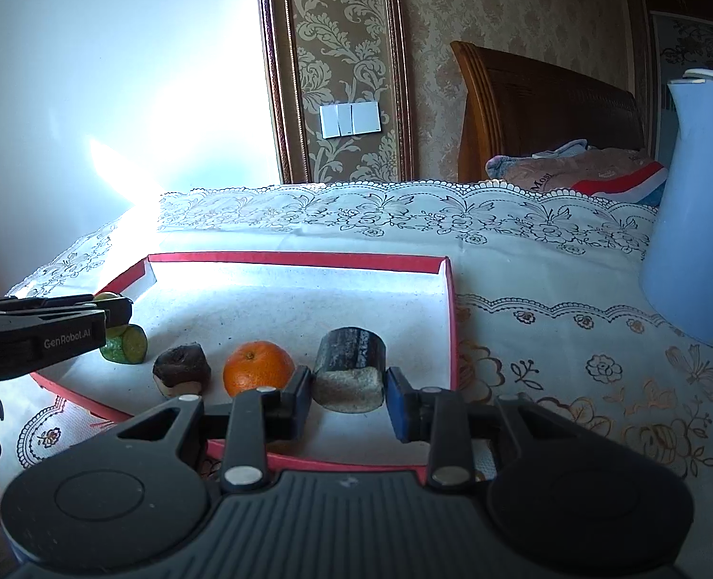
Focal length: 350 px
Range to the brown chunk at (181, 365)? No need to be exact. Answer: 8 inches
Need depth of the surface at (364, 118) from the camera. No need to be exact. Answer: 35 inches
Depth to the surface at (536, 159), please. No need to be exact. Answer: 40 inches
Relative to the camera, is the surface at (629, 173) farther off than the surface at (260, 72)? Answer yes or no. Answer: Yes
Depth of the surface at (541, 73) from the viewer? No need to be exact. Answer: 44 inches
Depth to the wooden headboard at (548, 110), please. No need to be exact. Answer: 45 inches
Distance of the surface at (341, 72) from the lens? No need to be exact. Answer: 32 inches
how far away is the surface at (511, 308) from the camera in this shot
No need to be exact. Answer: 11 inches
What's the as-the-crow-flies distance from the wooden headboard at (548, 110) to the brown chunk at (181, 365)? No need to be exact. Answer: 59 inches
